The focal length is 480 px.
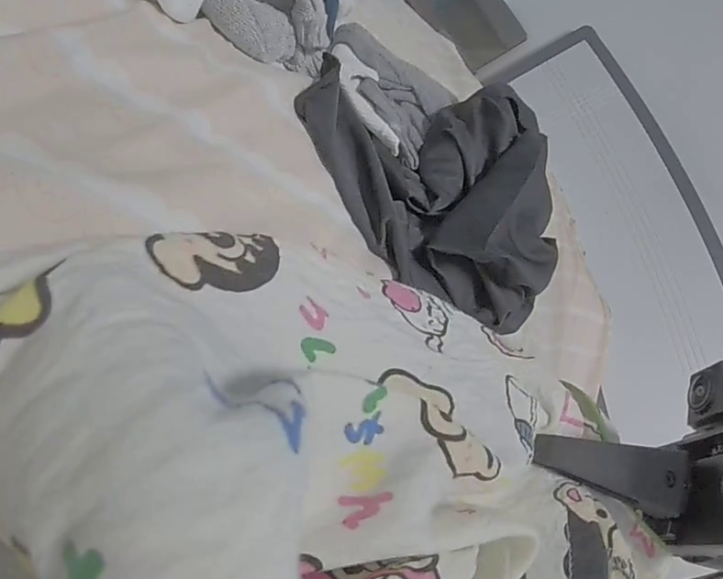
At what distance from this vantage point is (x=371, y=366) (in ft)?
0.550

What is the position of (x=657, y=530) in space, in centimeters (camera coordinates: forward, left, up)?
(17.7, -12.9, -9.6)

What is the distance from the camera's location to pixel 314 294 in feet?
0.528

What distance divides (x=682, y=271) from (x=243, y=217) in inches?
50.72

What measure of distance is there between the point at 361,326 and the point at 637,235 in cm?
132.0

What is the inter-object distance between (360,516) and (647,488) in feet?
0.409

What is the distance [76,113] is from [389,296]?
165mm

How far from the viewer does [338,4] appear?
41.9 cm

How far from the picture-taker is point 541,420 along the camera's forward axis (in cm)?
20.8

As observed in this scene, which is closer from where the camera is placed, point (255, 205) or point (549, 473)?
point (549, 473)

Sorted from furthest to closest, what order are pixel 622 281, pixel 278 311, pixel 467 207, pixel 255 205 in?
pixel 622 281, pixel 467 207, pixel 255 205, pixel 278 311

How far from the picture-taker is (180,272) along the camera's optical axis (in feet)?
0.373

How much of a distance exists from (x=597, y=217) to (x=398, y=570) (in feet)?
4.557

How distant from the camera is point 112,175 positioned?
7.46 inches

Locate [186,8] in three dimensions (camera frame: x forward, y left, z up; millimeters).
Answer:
(275, 106, 189)

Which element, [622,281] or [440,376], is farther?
[622,281]

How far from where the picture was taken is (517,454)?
8.12 inches

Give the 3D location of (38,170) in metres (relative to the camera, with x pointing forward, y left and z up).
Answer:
(0.157, 0.124, 0.049)

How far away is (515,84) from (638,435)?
1.153 metres

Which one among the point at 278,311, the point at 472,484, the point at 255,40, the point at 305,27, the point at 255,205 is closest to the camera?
the point at 278,311

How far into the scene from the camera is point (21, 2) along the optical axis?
0.573ft

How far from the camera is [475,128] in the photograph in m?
0.483

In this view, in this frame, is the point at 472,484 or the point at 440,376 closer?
the point at 472,484
